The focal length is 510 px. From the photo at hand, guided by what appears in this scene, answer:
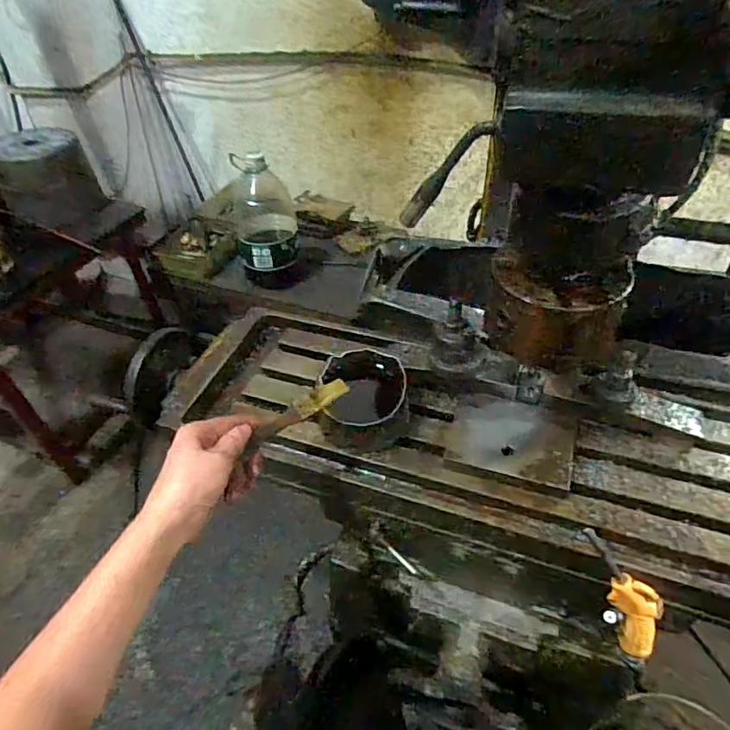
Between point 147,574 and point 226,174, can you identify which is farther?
point 226,174

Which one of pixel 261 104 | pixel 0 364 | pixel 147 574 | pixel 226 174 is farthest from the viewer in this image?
pixel 226 174

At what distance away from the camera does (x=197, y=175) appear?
210.9 cm

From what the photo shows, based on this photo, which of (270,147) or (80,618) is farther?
(270,147)

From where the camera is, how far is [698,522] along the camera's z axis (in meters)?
0.507

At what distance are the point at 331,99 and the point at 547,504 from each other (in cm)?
160.3

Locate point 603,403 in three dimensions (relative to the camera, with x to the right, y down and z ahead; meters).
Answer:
(0.269, 0.043, 0.576)

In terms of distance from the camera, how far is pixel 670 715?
38.64 inches

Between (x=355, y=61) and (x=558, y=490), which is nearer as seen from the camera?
(x=558, y=490)

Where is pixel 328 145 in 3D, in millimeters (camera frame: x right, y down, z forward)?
(-129, -773, 1801)

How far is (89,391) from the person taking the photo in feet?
6.087

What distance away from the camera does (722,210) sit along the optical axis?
1.409m

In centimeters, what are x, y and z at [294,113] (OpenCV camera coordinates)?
(-24.9, -89.1, 181.2)

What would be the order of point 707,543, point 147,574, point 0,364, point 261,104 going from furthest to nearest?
point 261,104
point 0,364
point 707,543
point 147,574

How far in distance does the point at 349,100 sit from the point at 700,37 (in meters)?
1.571

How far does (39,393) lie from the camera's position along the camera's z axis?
1.702 m

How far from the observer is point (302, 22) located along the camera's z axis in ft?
5.162

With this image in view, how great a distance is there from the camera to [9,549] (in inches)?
53.00

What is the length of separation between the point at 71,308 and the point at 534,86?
1752mm

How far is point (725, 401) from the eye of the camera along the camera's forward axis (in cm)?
60.2

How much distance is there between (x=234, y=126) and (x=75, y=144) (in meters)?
0.689

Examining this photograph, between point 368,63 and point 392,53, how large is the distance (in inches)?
3.50

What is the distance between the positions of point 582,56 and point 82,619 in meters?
0.478
